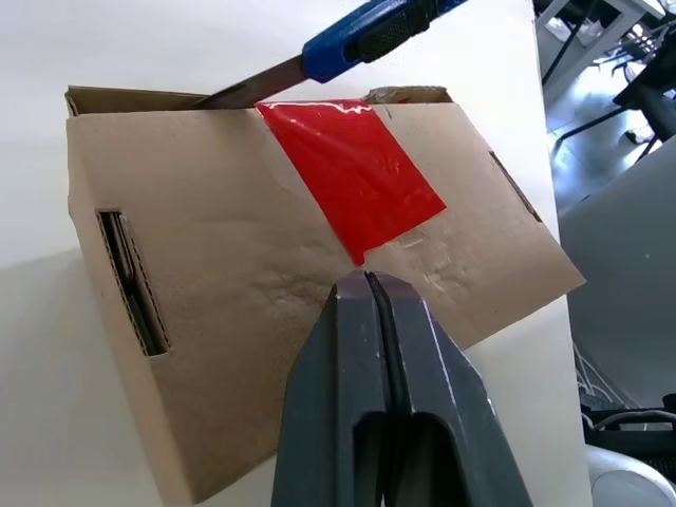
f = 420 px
Measure how much further back the surface at (545, 240) is relative to the surface at (72, 144). (in mm) Answer in JSON.

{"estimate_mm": 51}

If I'm looking through this camera, how far away is the tape at (354, 170) in mm? Answer in JSON.

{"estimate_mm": 132}

Which is the more distant of the surface at (404, 204) and the surface at (216, 345)? Answer in JSON.

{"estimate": "surface at (404, 204)"}

Quick one: depth of the surface at (230, 137) in mm? Answer in JSON.

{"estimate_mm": 120}

Depth reading at the surface at (173, 239) in mm? Answer in JSON.

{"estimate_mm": 98}

